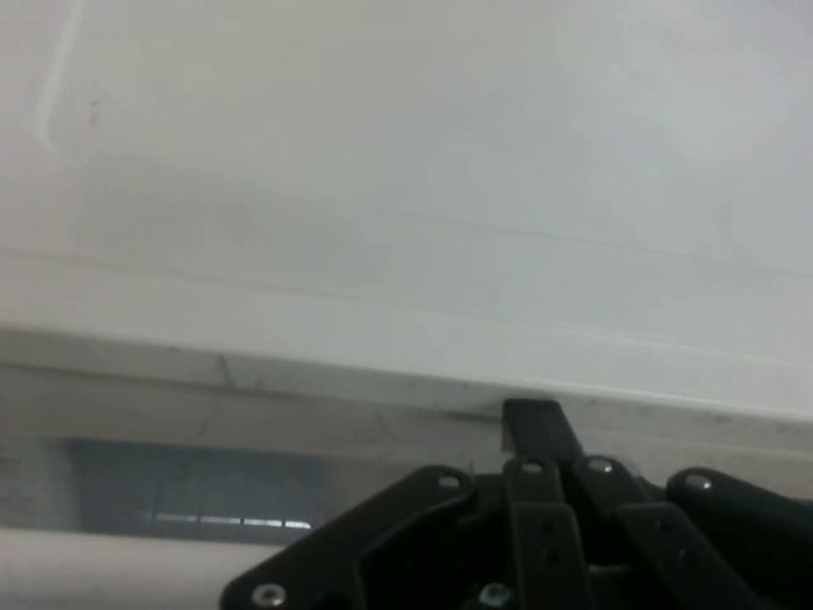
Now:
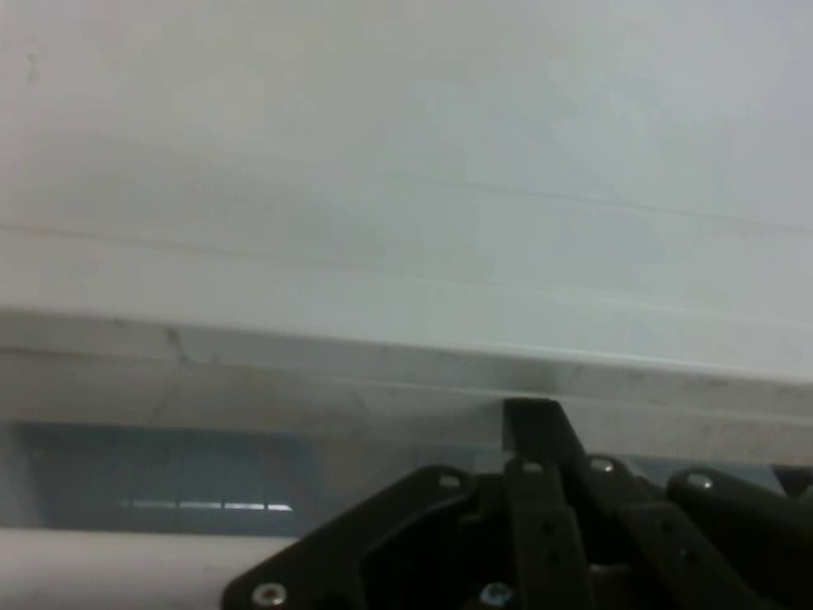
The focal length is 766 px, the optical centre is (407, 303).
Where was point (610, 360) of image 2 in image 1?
[610, 393]
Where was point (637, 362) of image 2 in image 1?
[635, 396]
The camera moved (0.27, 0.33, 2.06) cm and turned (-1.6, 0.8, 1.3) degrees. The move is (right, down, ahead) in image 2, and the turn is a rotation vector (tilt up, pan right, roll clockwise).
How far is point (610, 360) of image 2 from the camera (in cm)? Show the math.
Match in image 1: (610, 393)
Lens distortion: small
Corrected for the turn = (610, 393) rotated by (1.6, -0.8, -1.3) degrees = (600, 367)
Parallax in x = 600 − 610 = -10 px
Pixels from centre = 600 − 407 = 193 px
Depth = (focal length × move right − pixels from centre × move ahead) ÷ parallax = (766 × 0.27 − 193 × 2.06) ÷ (-10) = (206.82 − 397.58) ÷ (-10) = -190.76 ÷ (-10) = 19.1 cm
